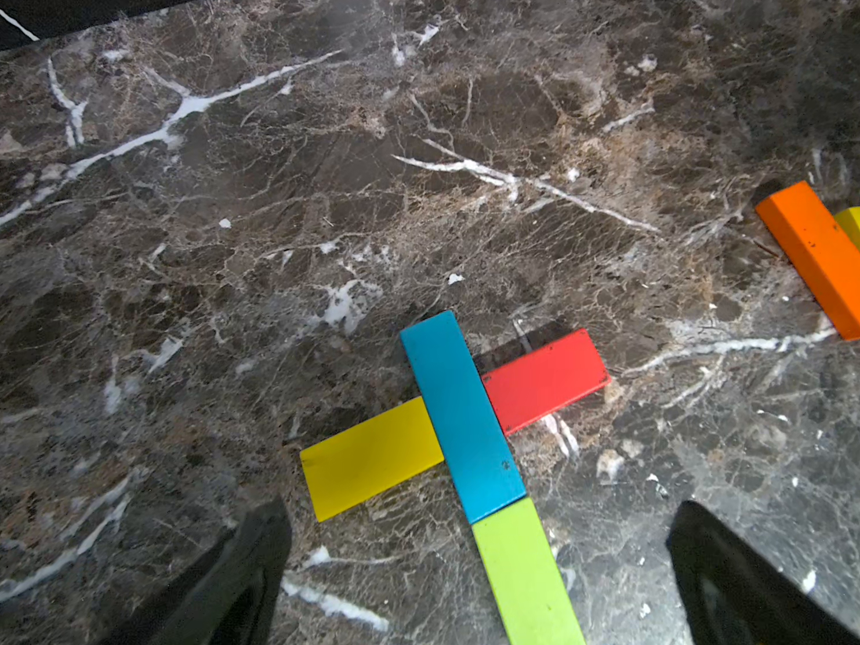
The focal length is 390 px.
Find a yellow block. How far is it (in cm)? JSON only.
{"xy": [386, 449], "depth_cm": 17.9}
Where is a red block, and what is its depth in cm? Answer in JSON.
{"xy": [556, 374], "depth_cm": 19.4}
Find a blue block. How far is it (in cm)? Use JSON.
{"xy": [467, 428], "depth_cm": 18.4}
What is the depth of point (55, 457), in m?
0.184
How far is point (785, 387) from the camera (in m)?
0.214
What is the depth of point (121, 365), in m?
0.198
